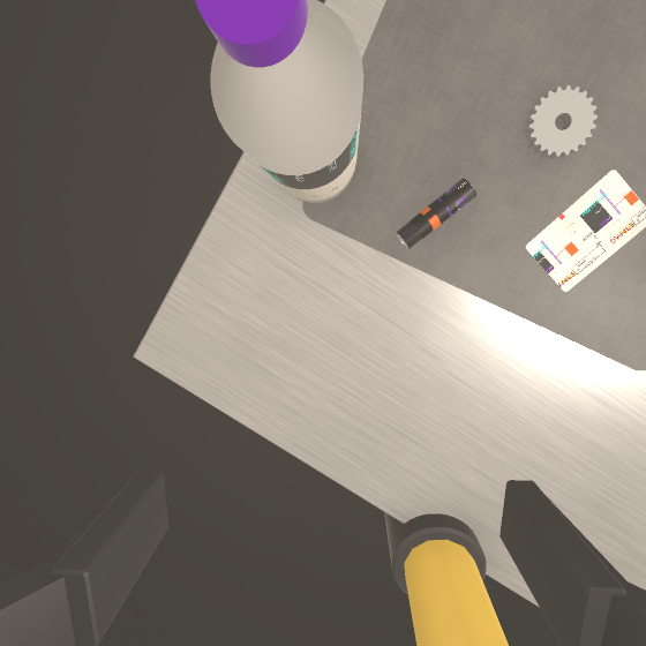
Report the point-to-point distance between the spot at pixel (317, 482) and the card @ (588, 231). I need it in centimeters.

121.8 centimetres

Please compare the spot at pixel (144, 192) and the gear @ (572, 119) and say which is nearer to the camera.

The gear @ (572, 119)

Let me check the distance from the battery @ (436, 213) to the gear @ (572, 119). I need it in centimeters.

11.9 centimetres

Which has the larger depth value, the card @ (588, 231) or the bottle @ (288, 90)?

The card

